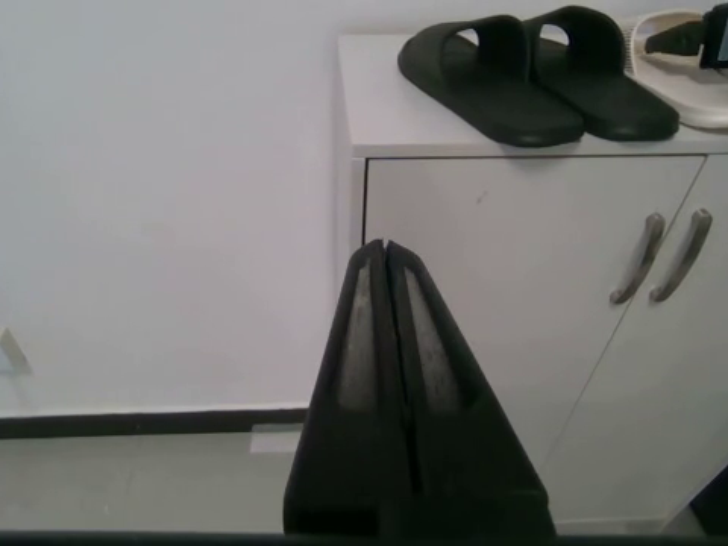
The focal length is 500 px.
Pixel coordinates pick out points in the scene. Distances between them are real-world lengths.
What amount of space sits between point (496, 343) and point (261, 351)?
0.510 metres

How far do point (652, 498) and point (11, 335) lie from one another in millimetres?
1082

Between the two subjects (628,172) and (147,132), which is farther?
(147,132)

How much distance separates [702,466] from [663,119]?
585 millimetres

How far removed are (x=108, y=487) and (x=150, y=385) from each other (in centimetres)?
21.8

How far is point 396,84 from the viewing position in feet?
1.421

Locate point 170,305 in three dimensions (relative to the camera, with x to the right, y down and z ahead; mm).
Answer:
(-319, 54, 798)

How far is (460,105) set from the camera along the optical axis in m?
0.376

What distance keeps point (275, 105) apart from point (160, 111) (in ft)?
0.468

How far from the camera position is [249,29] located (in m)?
0.559

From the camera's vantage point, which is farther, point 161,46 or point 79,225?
point 79,225

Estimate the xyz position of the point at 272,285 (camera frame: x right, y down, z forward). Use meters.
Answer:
(-0.149, 0.021, 0.788)

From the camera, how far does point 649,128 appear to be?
361 mm

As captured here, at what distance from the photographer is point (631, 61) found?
0.441 m

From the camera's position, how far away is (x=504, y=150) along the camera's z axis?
35.4 centimetres

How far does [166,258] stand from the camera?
738 millimetres

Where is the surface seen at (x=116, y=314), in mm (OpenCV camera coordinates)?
(-411, 69, 798)

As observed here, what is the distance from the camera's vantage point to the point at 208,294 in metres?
0.791

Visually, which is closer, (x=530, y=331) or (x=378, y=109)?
(x=378, y=109)

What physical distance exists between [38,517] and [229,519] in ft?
1.147

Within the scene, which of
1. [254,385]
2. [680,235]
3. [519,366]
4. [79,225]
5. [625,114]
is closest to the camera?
[625,114]

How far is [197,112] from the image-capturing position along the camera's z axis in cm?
61.0

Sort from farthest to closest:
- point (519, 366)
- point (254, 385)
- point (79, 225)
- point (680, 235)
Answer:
1. point (254, 385)
2. point (79, 225)
3. point (519, 366)
4. point (680, 235)
